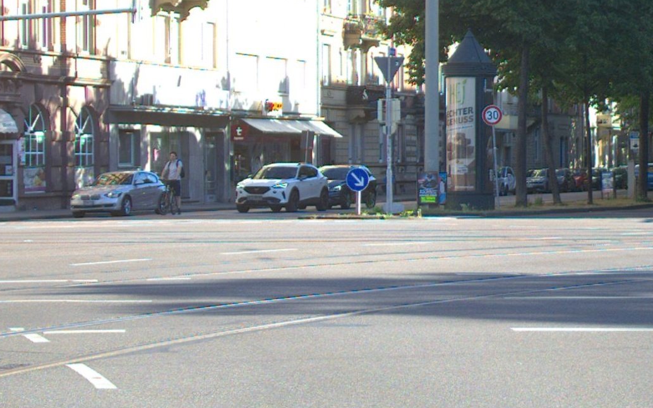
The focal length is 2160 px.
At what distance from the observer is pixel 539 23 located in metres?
67.4

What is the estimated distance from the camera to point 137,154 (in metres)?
77.7

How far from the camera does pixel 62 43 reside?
72541 mm

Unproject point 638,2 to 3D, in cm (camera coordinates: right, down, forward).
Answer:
(991, -637, 6844)

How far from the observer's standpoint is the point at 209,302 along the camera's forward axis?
775 inches

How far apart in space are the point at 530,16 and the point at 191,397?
55579 mm

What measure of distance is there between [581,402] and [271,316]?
231 inches

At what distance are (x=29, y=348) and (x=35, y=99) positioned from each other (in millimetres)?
55669

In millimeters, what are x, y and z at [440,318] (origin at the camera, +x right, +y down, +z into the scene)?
(952, 943, 18026)

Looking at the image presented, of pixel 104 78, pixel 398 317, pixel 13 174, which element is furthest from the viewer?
pixel 104 78

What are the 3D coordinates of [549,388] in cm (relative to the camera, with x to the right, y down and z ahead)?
(136, 111, 1314)

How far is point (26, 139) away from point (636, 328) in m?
54.4

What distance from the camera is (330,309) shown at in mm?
18850

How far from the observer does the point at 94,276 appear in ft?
77.8

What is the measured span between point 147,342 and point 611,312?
483cm

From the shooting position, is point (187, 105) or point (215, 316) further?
point (187, 105)

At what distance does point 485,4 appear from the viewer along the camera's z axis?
224ft

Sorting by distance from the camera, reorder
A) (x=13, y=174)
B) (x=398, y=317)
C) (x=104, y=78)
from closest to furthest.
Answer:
(x=398, y=317)
(x=13, y=174)
(x=104, y=78)

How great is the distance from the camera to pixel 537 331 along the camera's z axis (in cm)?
1675

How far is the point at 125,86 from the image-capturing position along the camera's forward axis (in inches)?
3027

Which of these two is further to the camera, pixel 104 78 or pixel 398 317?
pixel 104 78

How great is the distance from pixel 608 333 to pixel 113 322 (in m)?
3.98
